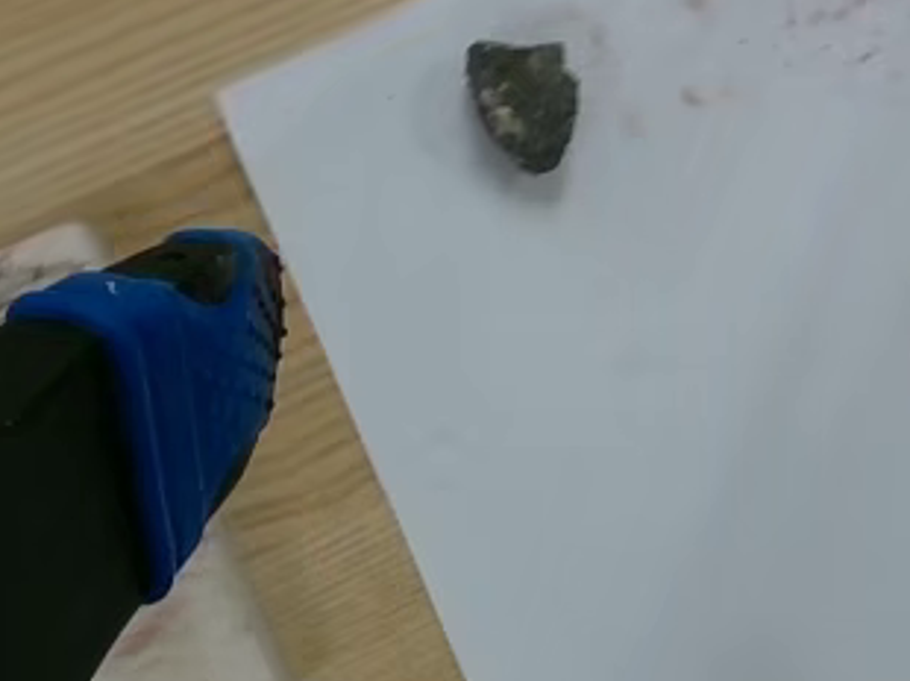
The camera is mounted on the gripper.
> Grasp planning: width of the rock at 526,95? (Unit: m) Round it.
0.02 m
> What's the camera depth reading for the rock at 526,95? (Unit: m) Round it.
0.22 m
